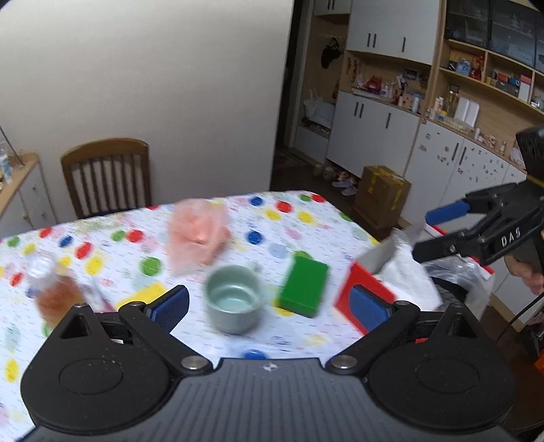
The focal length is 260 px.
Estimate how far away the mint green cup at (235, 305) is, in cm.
38.1
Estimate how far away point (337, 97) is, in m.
2.371
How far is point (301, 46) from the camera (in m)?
2.496
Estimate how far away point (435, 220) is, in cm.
26.0
